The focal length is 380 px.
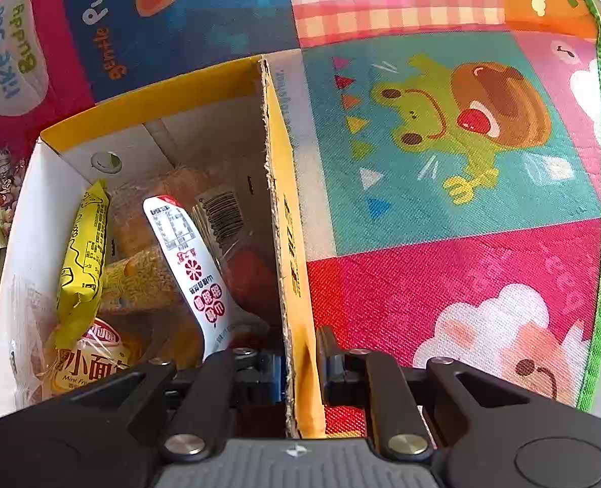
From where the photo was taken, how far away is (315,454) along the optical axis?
54mm

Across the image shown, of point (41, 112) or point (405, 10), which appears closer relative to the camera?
point (405, 10)

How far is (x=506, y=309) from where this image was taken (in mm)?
187

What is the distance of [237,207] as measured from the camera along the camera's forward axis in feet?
0.65

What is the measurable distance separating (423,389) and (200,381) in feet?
0.17

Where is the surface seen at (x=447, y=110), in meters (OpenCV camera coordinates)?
(0.107, -0.097, 0.248)

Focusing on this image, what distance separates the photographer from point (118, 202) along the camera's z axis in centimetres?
23.4

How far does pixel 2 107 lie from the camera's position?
0.29 m

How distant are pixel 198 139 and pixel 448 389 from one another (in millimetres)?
204

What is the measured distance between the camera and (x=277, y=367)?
3.86 inches

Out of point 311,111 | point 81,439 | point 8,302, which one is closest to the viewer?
point 81,439

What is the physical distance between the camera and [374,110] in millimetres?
256

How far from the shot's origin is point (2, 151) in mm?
301

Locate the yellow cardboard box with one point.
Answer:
(287, 227)

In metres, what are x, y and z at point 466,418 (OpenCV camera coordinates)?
(0.031, 0.033, 0.061)

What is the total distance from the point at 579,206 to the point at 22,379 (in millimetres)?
356

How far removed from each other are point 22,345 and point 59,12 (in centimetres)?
29.2

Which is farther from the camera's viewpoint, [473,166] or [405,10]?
[405,10]

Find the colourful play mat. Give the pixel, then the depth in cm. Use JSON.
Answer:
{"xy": [444, 131], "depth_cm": 24.1}
